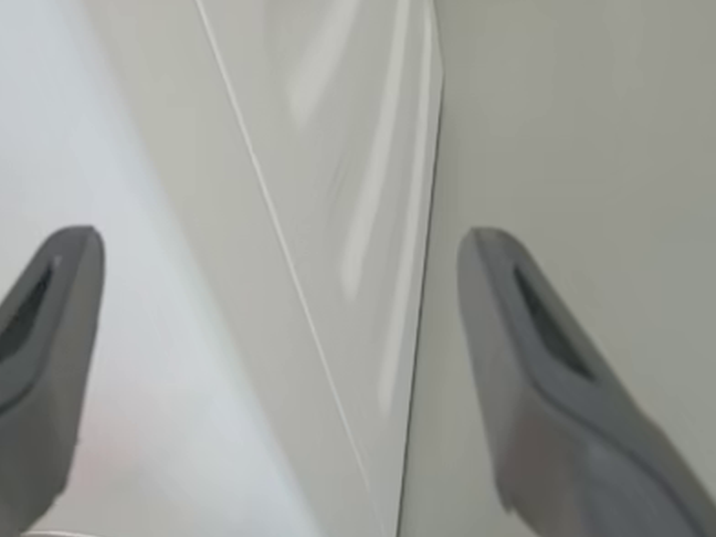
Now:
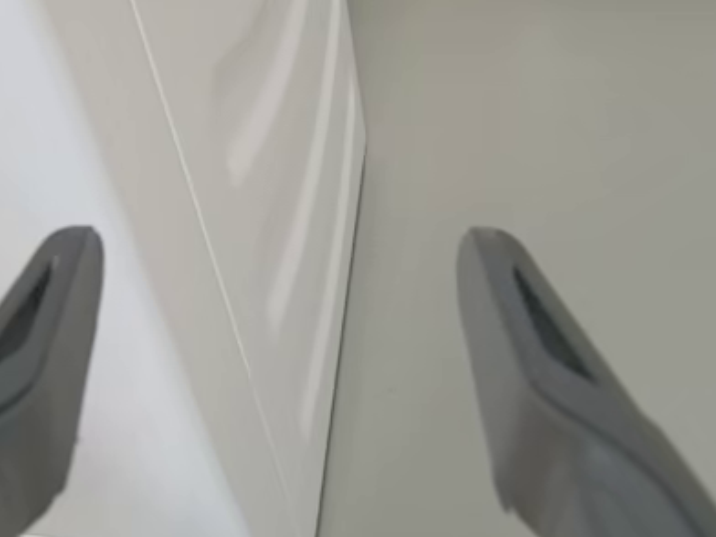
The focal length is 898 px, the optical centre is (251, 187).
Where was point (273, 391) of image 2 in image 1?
[347, 369]
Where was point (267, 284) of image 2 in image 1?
[338, 244]
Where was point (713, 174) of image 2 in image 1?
out of view
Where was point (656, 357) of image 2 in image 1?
out of view
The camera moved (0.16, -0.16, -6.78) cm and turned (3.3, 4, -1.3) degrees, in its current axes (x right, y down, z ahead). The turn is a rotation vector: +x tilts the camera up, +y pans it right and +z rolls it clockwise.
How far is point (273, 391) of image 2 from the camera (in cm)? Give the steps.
In image 1: (347, 369)
Lens distortion: small
With the camera's turn undone = (347, 369) rotated by (-3.3, -4, 1.3) degrees = (280, 424)
Parallax in y = 424 − 391 = 33 px
Pixels from centre = 424 − 187 = 237 px
Depth = (focal length × move down − pixels from centre × move ahead) ÷ parallax = (898 × (-0.16) − 237 × (-6.78)) ÷ 33 = (-143.68 − (-1606.86)) ÷ 33 = 1463.18 ÷ 33 = 44.3 cm
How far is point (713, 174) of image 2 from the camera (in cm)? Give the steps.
In image 1: out of view, so can't triangulate
Estimated depth ≈ 72.5 cm
